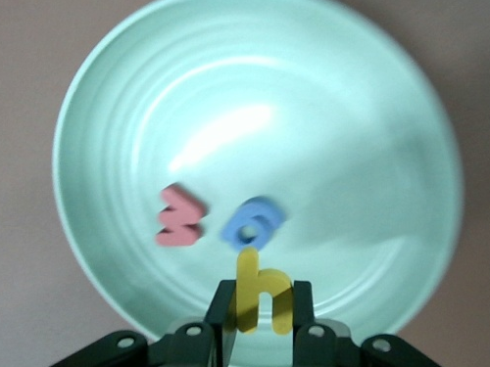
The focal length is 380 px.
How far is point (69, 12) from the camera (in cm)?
19.7
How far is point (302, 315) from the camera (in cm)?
13.1
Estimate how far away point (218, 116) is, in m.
0.20
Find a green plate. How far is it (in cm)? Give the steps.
Location: (267, 78)
Edge pixels: (53, 157), (460, 165)
Apparent size = √((460 − 53)² + (165 − 157)²) = 407 px
Real size ≈ 19.4 cm
Depth = focal length × real size / apparent size = 380 × 19.4 / 407 = 18.1 cm
